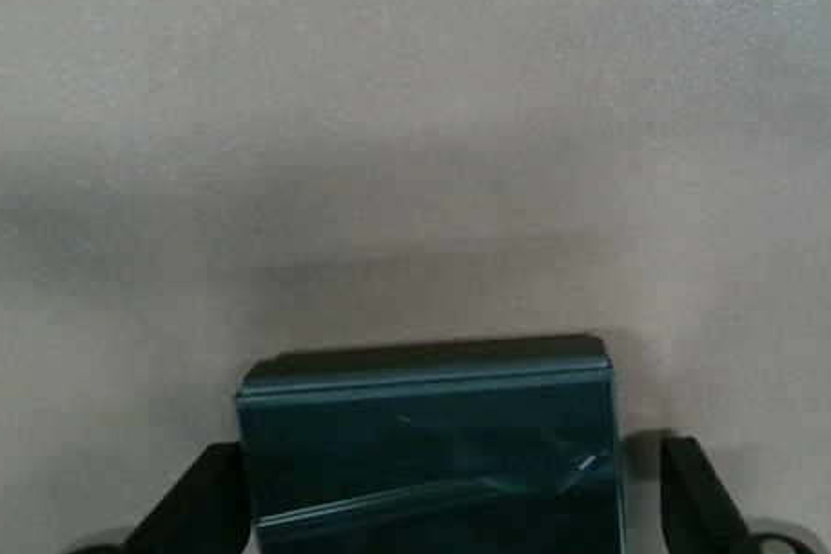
Question: Need the left-right offset of the black phone @ <429, 487> wrt the fingertips.
Answer: 0.1 in left.

